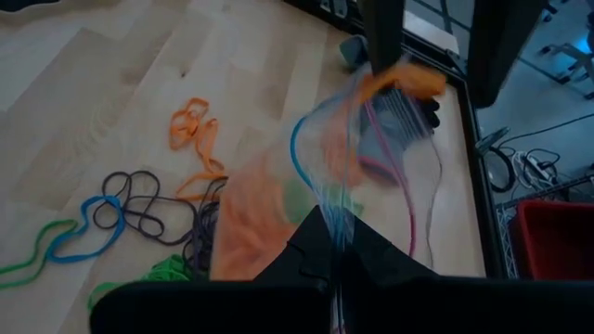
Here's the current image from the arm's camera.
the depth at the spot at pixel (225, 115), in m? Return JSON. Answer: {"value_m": 0.377}
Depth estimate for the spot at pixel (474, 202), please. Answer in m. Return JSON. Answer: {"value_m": 0.492}
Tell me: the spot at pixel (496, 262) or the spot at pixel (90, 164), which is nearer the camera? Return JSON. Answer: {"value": "spot at pixel (90, 164)"}
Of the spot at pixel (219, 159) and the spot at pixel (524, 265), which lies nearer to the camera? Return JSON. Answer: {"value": "spot at pixel (219, 159)"}
